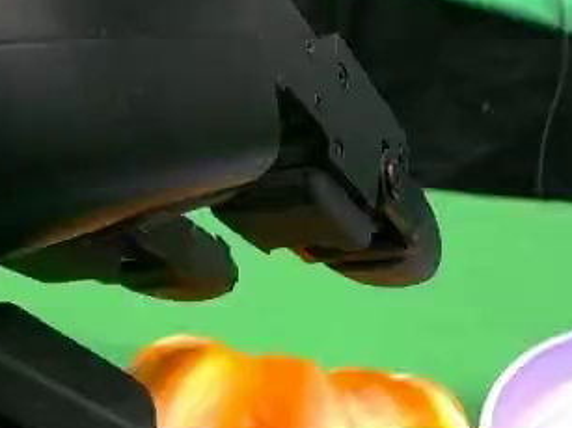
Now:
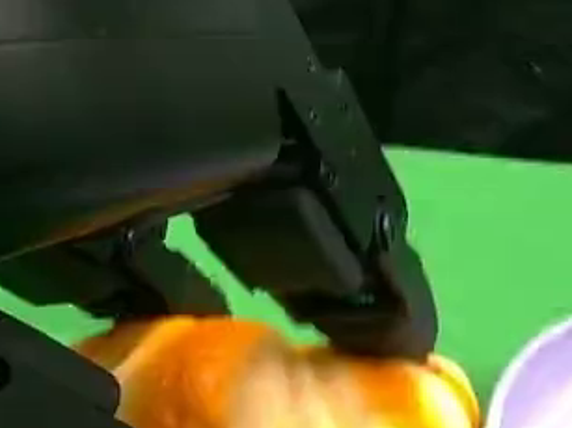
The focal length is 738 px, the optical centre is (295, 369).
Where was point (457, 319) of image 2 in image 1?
[437, 342]
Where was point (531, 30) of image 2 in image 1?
[479, 72]
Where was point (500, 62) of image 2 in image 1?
[450, 100]
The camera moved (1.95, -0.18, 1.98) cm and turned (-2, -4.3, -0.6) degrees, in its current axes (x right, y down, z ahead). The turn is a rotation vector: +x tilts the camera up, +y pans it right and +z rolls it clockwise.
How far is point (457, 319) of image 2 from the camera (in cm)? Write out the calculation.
Match in image 1: (437, 342)
Lens distortion: small
Corrected for the turn = (437, 342) rotated by (2, 4.3, 0.6) degrees = (496, 317)
Parallax in x = 496 − 457 = 39 px
Pixels from centre = 496 − 295 = 201 px
Depth = (focal length × move right − pixels from centre × move ahead) / parallax = (738 × 1.95 − 201 × 1.98) / 39 = (1439.1 − 397.98) / 39 = 1041.12 / 39 = 26.7 cm
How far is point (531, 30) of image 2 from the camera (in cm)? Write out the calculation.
Match in image 1: (479, 72)
Lens distortion: too large to triangulate
Estimated depth ≈ 71.2 cm
